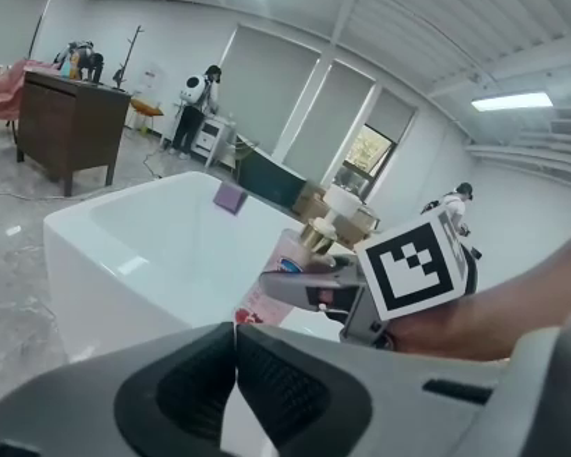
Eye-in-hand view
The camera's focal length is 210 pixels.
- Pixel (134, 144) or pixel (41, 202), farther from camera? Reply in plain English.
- Pixel (134, 144), it's more distant.
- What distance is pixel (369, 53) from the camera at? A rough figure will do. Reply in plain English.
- That's 113 in.
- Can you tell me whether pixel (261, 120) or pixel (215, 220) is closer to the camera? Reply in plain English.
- Pixel (215, 220).
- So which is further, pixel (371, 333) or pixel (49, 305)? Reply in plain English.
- Pixel (49, 305) is farther.
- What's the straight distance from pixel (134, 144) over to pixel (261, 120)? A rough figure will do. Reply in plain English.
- Approximately 89 in.
